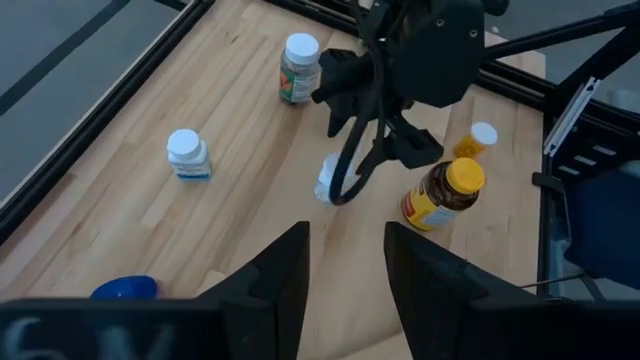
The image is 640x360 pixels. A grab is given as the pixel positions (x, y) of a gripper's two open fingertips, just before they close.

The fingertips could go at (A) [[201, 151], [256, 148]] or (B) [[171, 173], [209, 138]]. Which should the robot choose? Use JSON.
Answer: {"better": "B", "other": "finger_hits_object"}

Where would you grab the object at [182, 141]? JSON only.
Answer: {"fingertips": [[159, 156], [216, 151]]}

